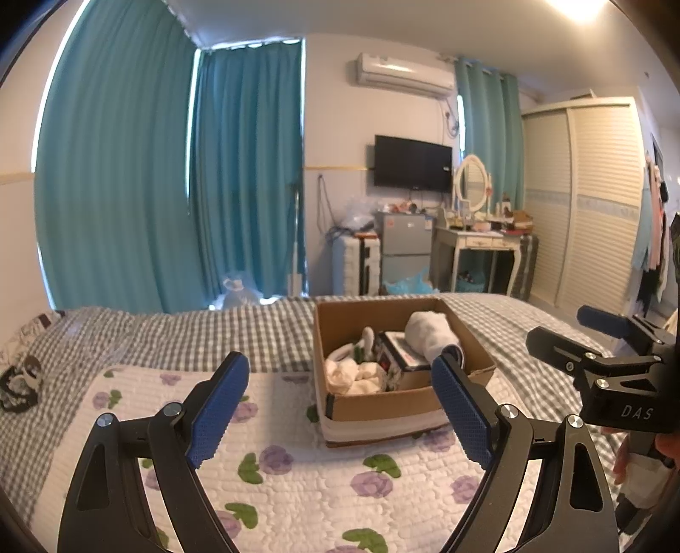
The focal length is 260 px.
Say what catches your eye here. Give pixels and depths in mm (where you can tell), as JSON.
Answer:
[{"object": "cardboard box", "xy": [383, 410], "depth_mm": 232}, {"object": "crumpled cream cloth", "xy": [352, 376], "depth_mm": 341}, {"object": "dark cuff", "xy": [454, 351]}]

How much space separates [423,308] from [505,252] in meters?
2.18

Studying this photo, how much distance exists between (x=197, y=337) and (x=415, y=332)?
16.23 inches

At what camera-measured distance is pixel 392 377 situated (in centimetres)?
36.1

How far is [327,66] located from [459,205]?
5.530ft

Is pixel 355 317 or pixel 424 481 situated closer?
pixel 424 481

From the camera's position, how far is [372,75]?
1.61 m

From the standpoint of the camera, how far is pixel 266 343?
465 mm

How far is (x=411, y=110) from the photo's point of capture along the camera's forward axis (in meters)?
1.83

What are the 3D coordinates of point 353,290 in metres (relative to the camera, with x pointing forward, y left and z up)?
(1.887, -0.114, -0.043)

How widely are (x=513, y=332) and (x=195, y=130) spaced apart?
7.748 feet

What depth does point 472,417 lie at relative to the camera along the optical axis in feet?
0.23

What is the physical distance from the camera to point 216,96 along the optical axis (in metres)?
1.62

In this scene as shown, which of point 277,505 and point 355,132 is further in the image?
point 355,132

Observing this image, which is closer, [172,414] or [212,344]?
[172,414]

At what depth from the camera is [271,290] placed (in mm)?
2206

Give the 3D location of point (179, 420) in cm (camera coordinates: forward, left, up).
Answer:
(6.3, 4.9, -4.2)

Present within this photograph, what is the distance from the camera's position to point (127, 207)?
95.5 centimetres
